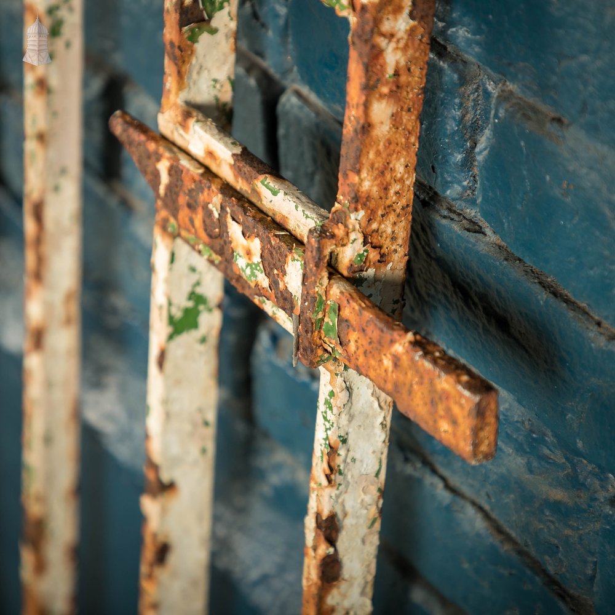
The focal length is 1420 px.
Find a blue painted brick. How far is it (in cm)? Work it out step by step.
Pixel: (453, 126)
Opposite edges: (449, 198), (457, 59)
Size in the image = √((457 − 449)² + (198 − 59)²) = 139 px
Real size ≈ 6.5 cm
Distance = focal length × real size ÷ size in the image = 1420 × 6.5 ÷ 139 = 66.4 cm
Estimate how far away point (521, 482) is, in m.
0.713
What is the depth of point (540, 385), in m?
0.670
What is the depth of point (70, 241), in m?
0.959
